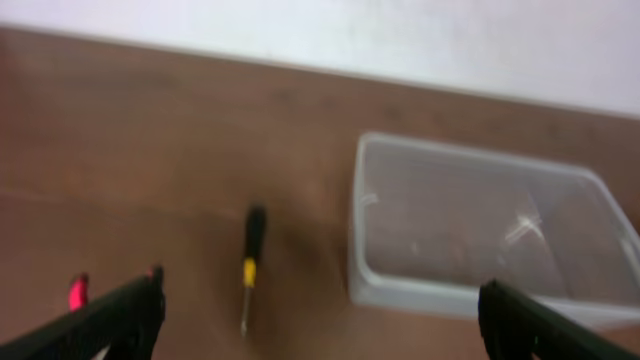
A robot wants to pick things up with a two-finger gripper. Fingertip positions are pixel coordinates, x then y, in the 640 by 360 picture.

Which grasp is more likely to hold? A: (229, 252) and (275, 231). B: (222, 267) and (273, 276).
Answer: B

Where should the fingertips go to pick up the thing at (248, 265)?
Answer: [[228, 239], [278, 243]]

